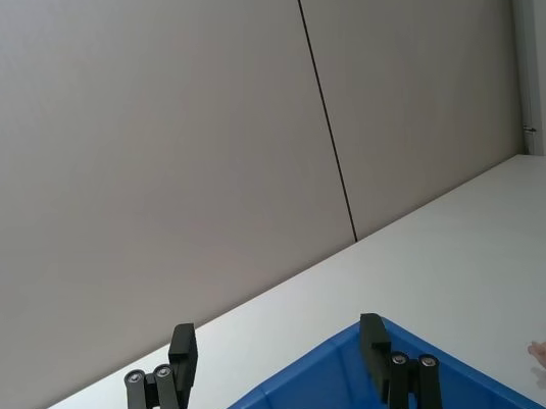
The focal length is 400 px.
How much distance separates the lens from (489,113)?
29.51 inches

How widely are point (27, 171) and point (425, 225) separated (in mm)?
553

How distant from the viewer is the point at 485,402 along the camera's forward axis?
26.9 cm

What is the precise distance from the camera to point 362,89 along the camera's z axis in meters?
0.603

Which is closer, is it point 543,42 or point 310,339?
point 310,339

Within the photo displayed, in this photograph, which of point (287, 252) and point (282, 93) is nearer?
point (282, 93)

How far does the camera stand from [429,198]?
2.352 ft

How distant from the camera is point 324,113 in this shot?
0.577m

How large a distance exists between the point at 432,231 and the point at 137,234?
0.429m

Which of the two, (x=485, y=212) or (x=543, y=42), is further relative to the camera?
(x=543, y=42)

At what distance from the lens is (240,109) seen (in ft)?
1.683

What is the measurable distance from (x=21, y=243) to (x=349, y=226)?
0.444 meters

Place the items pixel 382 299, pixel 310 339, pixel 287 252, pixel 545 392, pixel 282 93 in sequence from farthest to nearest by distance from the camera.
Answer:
pixel 287 252 → pixel 282 93 → pixel 382 299 → pixel 310 339 → pixel 545 392

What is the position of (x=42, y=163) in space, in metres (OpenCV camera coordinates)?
(-0.241, -0.043, 0.407)

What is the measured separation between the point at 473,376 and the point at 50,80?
0.458m

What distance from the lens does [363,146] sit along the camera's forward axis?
0.623 meters

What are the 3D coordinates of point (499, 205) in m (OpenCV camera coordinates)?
(0.352, 0.001, 0.638)

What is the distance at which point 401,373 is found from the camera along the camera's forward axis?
0.484ft

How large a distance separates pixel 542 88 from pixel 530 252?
365 mm

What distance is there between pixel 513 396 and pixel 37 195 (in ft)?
1.452

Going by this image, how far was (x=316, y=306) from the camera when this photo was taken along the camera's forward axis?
0.516 metres

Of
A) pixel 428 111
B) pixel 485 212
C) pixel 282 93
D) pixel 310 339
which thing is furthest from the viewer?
pixel 428 111

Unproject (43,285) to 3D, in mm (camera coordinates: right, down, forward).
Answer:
(-249, 87, 425)
